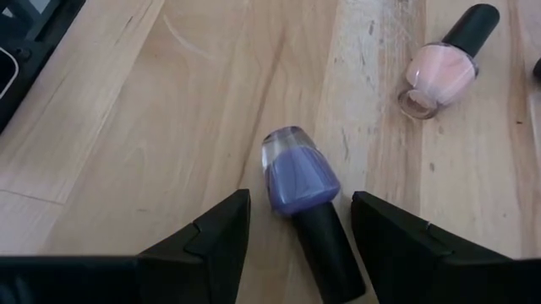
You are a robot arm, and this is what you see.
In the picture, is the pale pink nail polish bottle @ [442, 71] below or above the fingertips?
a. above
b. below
a
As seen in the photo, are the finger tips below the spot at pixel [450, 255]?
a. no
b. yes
a
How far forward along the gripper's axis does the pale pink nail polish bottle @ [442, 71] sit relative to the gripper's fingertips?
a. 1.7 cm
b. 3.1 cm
a
